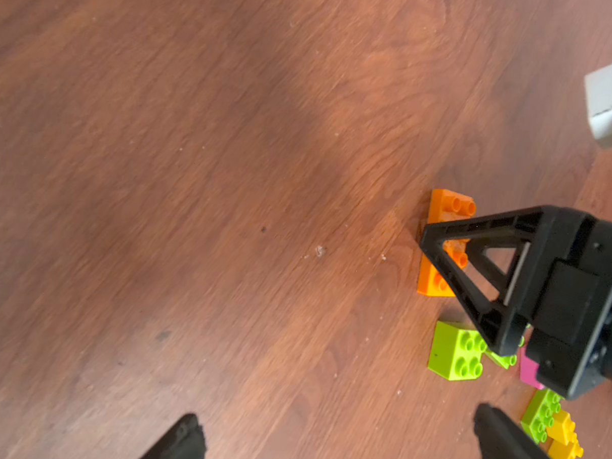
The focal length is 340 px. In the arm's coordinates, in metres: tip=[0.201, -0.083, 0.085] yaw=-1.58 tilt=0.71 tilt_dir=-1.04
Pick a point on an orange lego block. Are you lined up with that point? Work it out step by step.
Orange lego block: at (451, 207)
Spot straight below the gripper: (244, 326)
Error right in the picture ≈ 0.131 m
Error up in the picture ≈ 0.046 m
Picture right, in the arm's axes = (cos(yaw), sin(yaw)) = (cos(-1.58), sin(-1.58)) = (-0.009, -1.000)
Picture up, in the arm's axes = (-sin(yaw), cos(yaw)) = (1.000, -0.009)
Move = error right × picture right + error up × picture up = 0.131 × (-0.009, -1.000) + 0.046 × (1.000, -0.009) = (0.045, -0.131) m
Goal = tip + move = (0.201, -0.083) + (0.045, -0.131) = (0.246, -0.214) m
Distance to move = √(0.045² + (-0.131)²) = 0.139 m
Lined up (within 0.02 m)? 0.139 ≥ 0.02, so no
